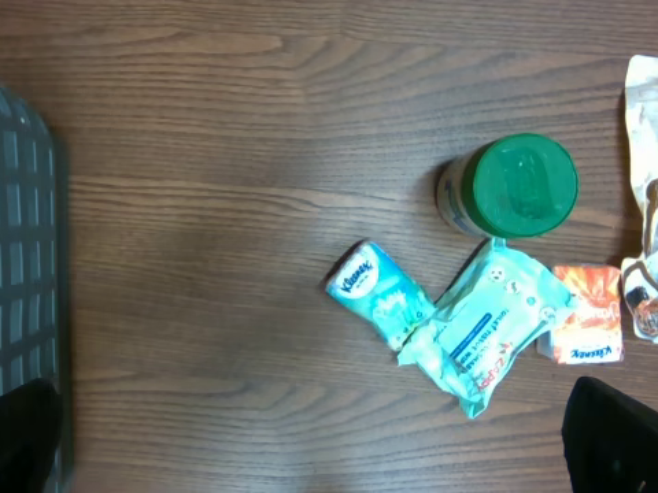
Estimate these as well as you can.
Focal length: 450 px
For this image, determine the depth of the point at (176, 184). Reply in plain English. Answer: Maybe 358 millimeters.
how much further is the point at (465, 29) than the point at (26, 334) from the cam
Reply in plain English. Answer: Around 84 millimeters deeper.
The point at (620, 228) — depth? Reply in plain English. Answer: Its depth is about 371 millimeters.
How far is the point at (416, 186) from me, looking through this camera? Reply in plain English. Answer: Around 365 millimeters.
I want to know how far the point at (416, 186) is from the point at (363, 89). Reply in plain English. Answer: Best guess: 89 millimeters.
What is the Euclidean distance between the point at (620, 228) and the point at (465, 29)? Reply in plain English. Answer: My estimate is 201 millimeters.
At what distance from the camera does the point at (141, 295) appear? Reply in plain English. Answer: The depth is 362 millimeters.
